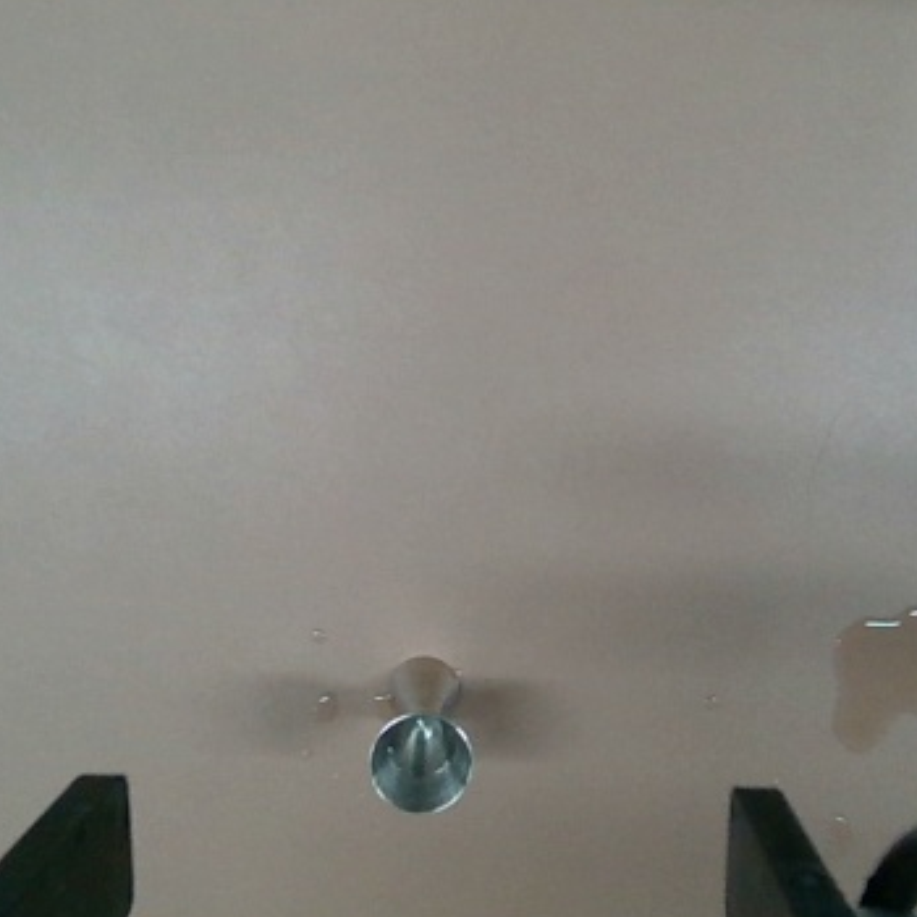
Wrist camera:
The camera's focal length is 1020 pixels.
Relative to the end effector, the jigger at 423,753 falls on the left.
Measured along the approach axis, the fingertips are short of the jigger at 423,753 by 306 mm.
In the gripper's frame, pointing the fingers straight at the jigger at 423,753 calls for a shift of 23 mm left and 109 mm down.
